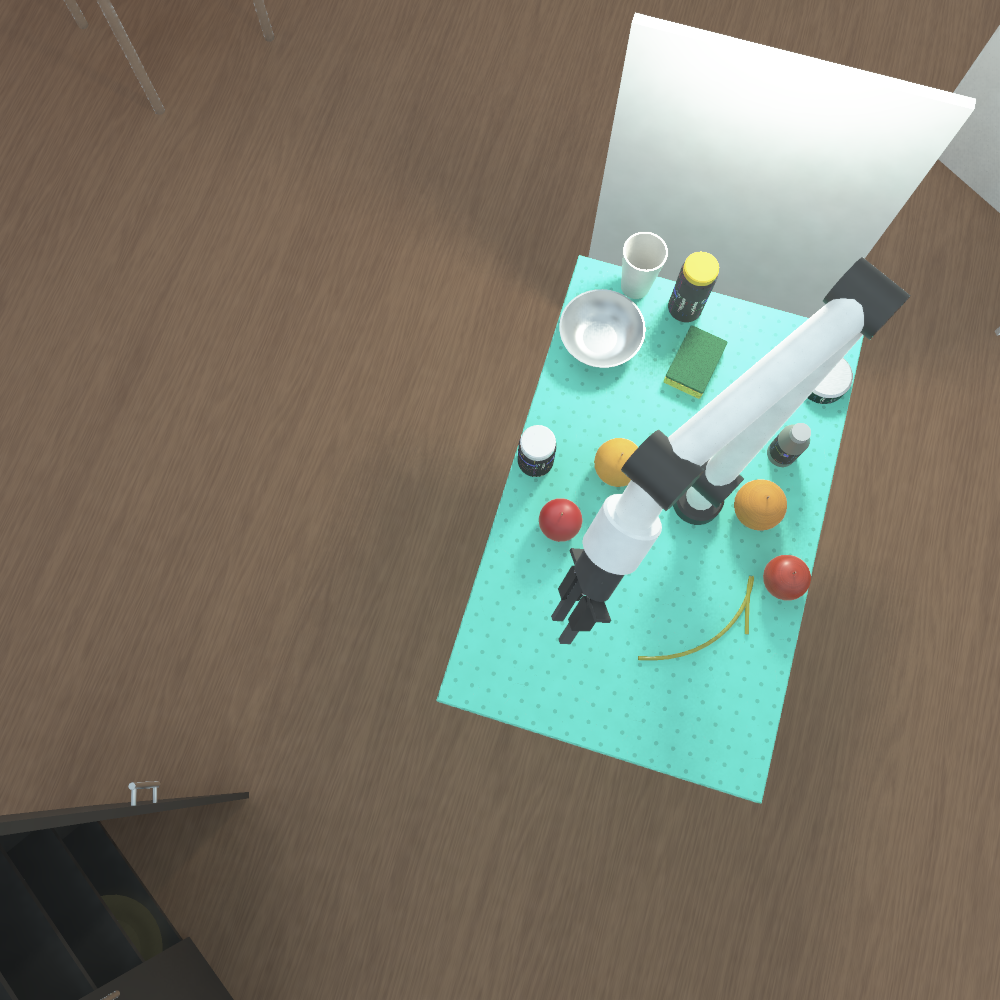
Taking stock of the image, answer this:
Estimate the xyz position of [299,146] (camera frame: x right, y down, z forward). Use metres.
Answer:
(-0.552, -0.973, 2.529)

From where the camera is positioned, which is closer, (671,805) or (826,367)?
(826,367)

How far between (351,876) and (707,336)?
1.375m

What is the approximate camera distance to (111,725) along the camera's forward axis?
6.902 feet

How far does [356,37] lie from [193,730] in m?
1.946

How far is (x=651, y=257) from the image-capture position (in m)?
1.562

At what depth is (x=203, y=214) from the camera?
97.22 inches

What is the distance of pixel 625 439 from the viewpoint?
1.475 meters

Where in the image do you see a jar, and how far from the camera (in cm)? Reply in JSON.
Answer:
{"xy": [693, 286], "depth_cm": 147.7}

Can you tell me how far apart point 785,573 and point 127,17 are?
2461 mm

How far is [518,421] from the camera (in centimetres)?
231.2

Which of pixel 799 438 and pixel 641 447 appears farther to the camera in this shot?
pixel 799 438

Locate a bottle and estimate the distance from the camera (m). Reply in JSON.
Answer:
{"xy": [789, 444], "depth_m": 1.447}

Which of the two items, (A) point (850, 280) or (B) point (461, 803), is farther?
(B) point (461, 803)

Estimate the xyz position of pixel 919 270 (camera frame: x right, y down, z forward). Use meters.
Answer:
(1.111, -0.608, 2.434)

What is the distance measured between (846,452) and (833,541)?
235 millimetres

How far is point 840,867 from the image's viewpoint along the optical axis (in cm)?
202.9

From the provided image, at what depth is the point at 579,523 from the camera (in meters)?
1.445

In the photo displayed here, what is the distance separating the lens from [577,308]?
1.575m
